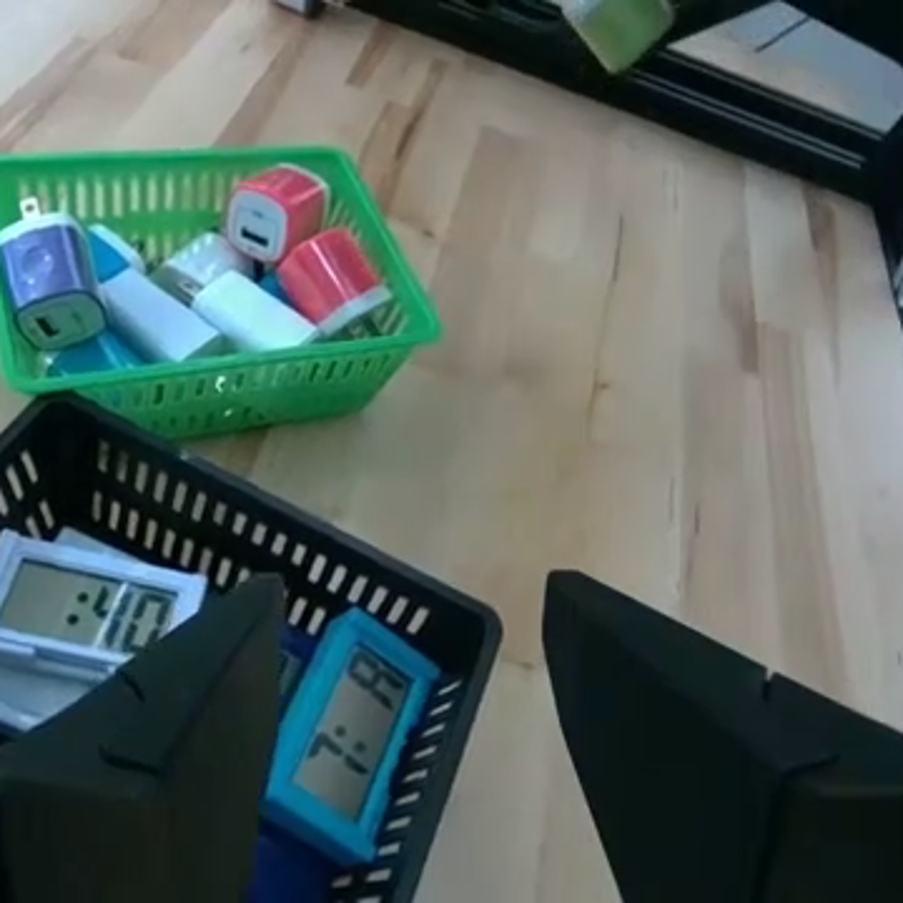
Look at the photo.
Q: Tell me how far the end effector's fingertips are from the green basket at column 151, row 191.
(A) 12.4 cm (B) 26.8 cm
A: B
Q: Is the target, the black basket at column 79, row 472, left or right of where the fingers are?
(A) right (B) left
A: B
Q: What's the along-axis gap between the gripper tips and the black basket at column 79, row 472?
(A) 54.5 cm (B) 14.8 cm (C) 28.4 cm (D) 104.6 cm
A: B
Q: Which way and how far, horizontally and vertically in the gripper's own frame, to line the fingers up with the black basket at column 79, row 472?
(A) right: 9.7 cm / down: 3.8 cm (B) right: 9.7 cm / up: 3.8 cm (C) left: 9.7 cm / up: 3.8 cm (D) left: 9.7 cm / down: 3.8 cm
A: D
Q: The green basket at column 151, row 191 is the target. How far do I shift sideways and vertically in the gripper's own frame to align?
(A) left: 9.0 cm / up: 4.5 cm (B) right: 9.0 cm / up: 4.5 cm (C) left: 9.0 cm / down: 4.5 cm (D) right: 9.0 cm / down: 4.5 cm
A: A
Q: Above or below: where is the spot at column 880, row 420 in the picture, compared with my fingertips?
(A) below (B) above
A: B
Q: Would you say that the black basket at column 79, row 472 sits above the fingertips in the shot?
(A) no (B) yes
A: B
